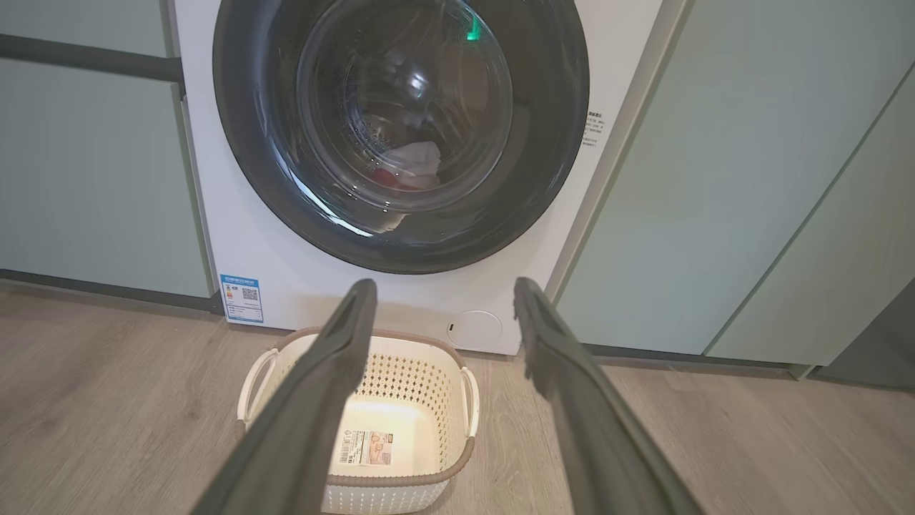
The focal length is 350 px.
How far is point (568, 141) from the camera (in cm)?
48.8
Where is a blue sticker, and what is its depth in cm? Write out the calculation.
Pixel: (239, 288)
Edge pixels: (223, 301), (259, 296)
Size in pixels = sqrt((259 - 223)**2 + (301 - 296)**2) = 36 px
Actual size ~ 7.2 cm
Distance from the camera = focal length * actual size / size in pixels = 350 * 7.2 / 36 = 70.0 cm
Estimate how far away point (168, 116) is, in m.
0.48
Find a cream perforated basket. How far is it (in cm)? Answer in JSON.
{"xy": [414, 401], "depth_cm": 63.1}
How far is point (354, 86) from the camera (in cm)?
48.8
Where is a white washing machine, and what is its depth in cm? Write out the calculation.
Pixel: (402, 119)
Edge pixels: (197, 177), (590, 177)
Size in pixels = 590 - 197 = 393 px
Actual size ~ 60.9 cm
Distance from the camera = focal length * actual size / size in pixels = 350 * 60.9 / 393 = 54.2 cm
